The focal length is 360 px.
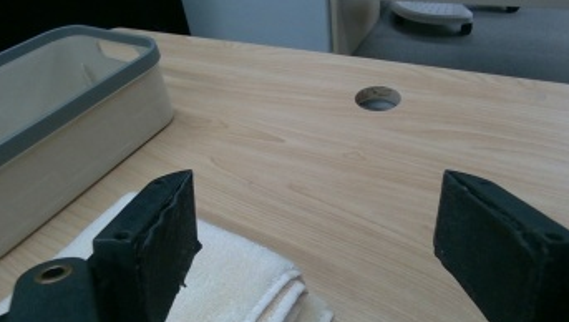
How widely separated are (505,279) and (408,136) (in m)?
0.288

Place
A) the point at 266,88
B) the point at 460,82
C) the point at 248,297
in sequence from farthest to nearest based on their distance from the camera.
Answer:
the point at 266,88, the point at 460,82, the point at 248,297

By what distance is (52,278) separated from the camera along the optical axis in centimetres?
6.1

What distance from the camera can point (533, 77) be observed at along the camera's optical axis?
1.393 meters

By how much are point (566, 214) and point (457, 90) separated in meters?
0.177

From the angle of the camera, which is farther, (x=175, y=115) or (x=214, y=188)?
(x=175, y=115)

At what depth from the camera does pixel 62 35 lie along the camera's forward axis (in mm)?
447

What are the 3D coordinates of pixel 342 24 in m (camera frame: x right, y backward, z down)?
(0.244, -1.528, -0.576)

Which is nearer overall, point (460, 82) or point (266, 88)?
point (460, 82)

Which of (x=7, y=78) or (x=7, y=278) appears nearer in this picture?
(x=7, y=278)

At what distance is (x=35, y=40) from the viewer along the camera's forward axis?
43.2 centimetres

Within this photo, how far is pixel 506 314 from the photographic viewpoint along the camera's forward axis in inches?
2.76

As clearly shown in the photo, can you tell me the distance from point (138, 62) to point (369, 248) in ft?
0.890

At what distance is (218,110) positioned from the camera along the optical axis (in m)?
0.425

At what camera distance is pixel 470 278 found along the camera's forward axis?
0.268 ft

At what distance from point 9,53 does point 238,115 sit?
272mm

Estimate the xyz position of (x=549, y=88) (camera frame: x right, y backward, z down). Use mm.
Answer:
(275, -372, -75)

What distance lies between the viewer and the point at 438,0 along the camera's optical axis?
1.272 m

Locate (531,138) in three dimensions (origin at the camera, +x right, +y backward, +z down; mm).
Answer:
(222, -322, -20)

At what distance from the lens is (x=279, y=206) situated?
302 mm

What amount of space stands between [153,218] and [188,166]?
0.958ft

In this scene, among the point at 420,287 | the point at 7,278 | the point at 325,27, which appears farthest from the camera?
the point at 325,27

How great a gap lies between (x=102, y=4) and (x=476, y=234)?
146.8 cm
